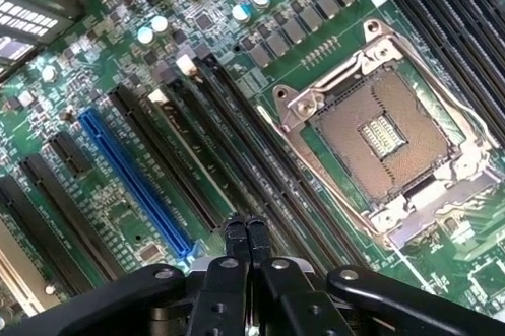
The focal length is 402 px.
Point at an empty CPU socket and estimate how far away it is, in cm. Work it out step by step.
Position in the image: (383, 132)
Endpoints: (348, 89), (418, 181)
Apparent size = sqrt((418 - 348)**2 + (181 - 89)**2) = 116 px
Physical size ~ 5.8 cm
Depth = focal length * physical size / apparent size = 402 * 5.8 / 116 = 20.1 cm
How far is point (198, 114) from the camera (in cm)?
20.3
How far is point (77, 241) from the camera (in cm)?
20.6
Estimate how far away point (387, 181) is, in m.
0.20
